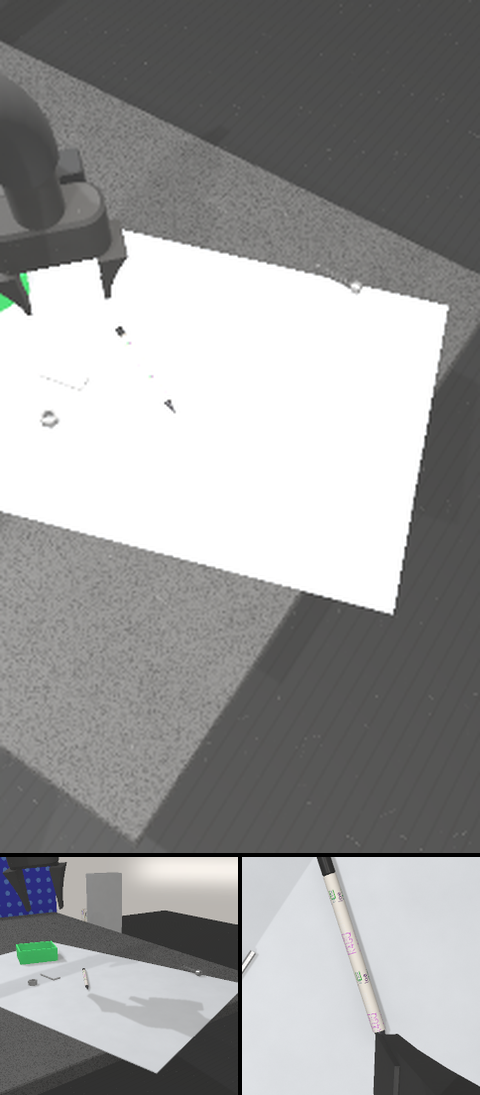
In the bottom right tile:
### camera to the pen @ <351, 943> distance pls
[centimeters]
29.7 cm

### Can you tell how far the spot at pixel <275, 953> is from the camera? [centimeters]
29.2 cm

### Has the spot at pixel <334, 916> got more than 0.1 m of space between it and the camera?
yes

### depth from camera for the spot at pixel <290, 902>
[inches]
11.5 in

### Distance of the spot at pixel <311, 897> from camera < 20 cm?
no

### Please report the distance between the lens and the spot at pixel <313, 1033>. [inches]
11.8 in

